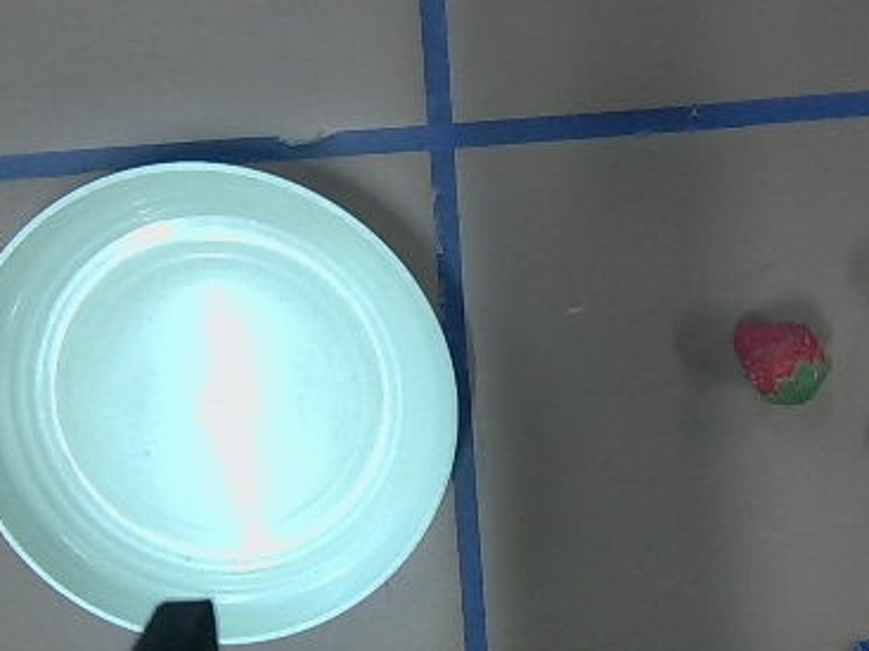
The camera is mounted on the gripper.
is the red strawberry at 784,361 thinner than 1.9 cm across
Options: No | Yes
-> No
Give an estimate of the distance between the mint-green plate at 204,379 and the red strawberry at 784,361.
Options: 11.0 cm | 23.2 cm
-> 23.2 cm
